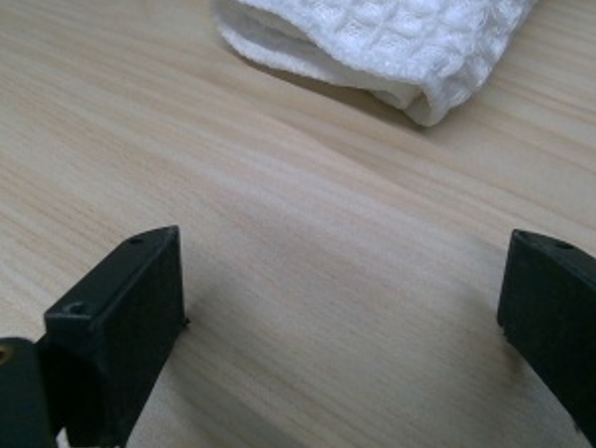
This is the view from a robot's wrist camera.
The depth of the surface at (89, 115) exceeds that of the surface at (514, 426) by 44 mm.
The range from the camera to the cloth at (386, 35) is 117 mm.
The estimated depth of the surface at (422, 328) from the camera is 101 mm.
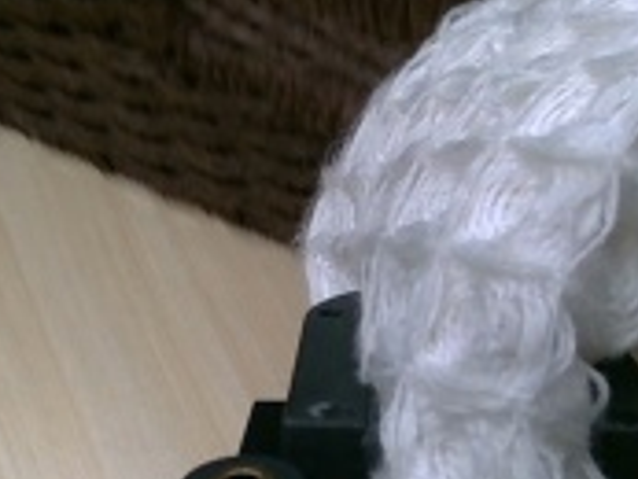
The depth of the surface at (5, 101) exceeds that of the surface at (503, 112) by 199 mm.
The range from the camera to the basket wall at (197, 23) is 181 mm.
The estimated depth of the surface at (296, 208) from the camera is 219 mm.
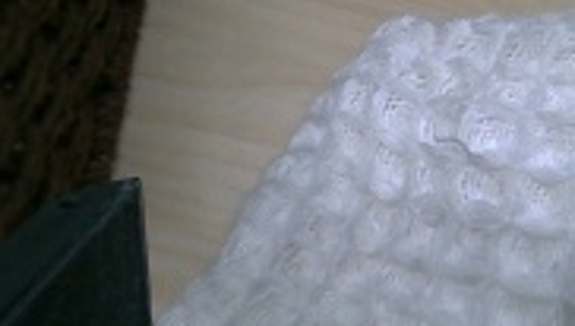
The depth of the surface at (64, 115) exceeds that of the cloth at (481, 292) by 54 mm.
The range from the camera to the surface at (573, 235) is 116 mm.
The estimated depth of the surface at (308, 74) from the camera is 200 mm.
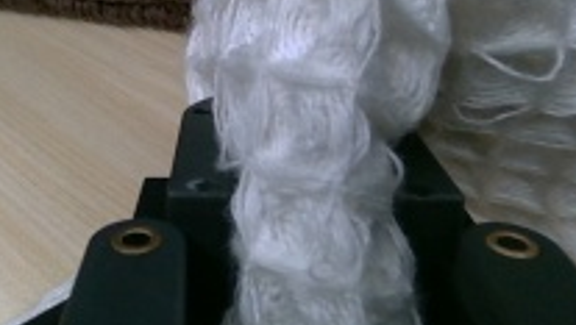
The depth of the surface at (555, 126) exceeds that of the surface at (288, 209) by 24 mm.
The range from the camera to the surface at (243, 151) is 79 mm.
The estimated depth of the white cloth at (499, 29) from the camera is 82 mm.
